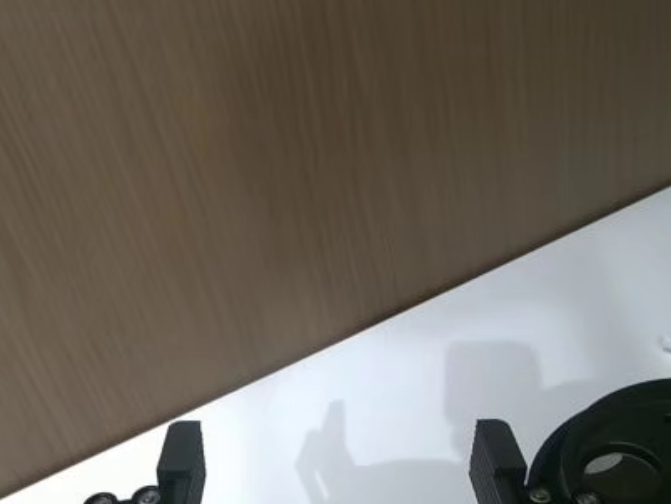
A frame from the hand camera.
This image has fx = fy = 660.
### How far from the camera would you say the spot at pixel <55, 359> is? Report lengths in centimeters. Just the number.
34.9

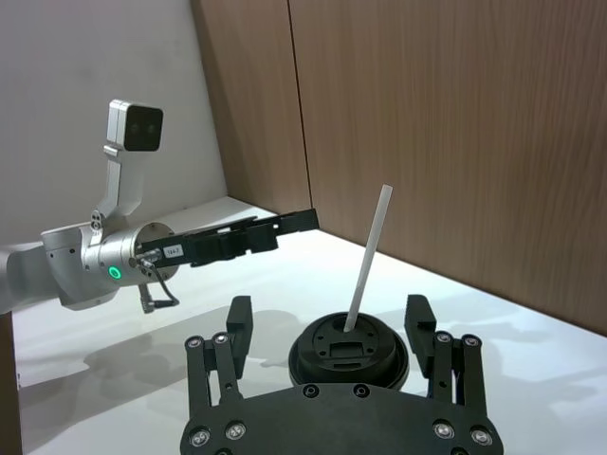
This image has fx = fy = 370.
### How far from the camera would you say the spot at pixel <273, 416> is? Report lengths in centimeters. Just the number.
11.2

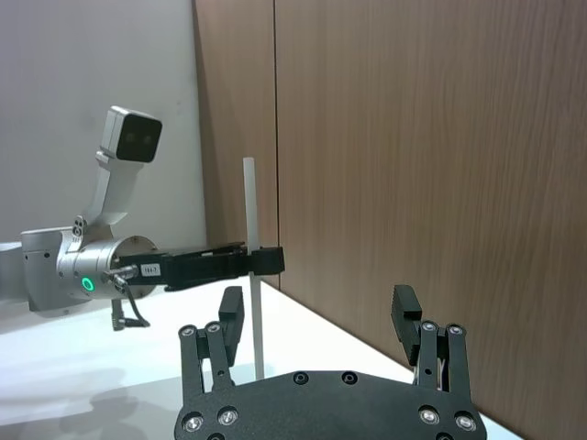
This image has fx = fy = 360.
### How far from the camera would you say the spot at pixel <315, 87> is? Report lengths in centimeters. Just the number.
55.1

